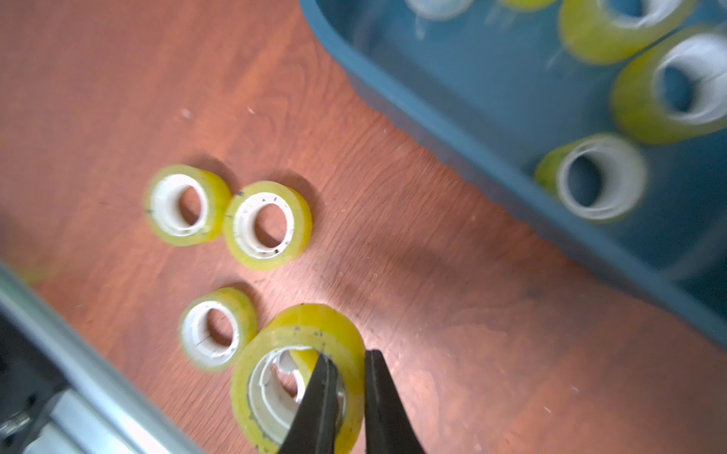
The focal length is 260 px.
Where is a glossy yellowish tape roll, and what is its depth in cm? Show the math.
Position in the image: (261, 257)
Edge pixels: (249, 185), (285, 263)
Size in the image = √((285 − 249)² + (263 − 185)²) = 86 px
True size ≈ 4.6 cm
Distance from the camera = focal length × true size ÷ size in the image = 260 × 4.6 ÷ 86 = 13.9 cm
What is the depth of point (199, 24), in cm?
16.2
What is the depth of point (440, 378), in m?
0.150
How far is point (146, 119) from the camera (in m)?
0.168
